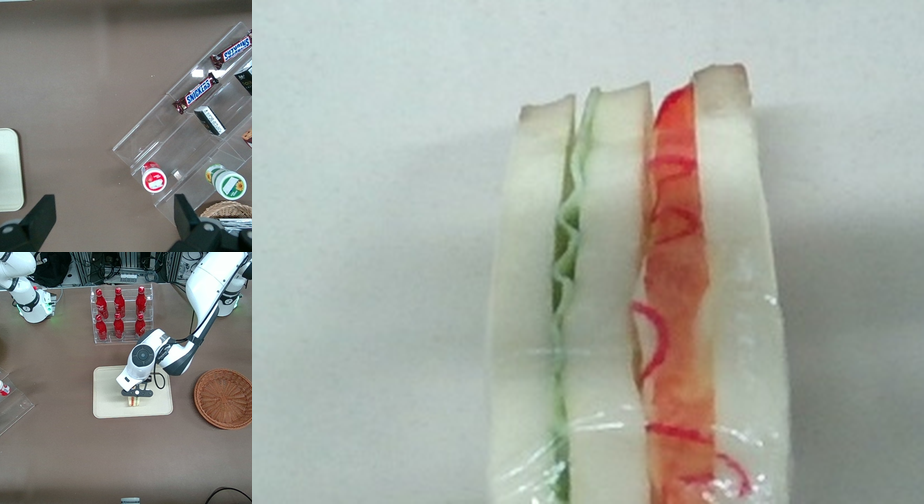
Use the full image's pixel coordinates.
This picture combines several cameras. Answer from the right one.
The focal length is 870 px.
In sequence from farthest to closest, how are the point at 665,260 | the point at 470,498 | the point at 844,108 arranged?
the point at 470,498 > the point at 844,108 > the point at 665,260

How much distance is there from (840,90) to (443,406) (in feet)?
0.434

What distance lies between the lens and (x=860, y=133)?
219 mm

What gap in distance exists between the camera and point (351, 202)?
0.229m

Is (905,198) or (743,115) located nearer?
(743,115)

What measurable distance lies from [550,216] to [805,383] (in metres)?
0.100

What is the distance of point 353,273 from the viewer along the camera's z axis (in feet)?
0.762

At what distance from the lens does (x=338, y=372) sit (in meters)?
0.237

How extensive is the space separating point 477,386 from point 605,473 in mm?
103

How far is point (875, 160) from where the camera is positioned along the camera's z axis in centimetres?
22.0

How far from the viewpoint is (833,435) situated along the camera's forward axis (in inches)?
9.14

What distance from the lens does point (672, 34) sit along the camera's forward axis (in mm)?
218

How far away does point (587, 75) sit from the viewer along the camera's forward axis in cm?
22.1

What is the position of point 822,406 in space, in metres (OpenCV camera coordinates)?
(0.064, 0.042, 0.231)

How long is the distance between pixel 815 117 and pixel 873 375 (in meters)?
0.071

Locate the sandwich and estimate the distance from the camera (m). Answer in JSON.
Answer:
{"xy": [640, 455], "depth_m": 0.138}

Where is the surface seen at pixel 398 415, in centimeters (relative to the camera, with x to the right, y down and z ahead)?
(-5.0, 4.4, 23.8)
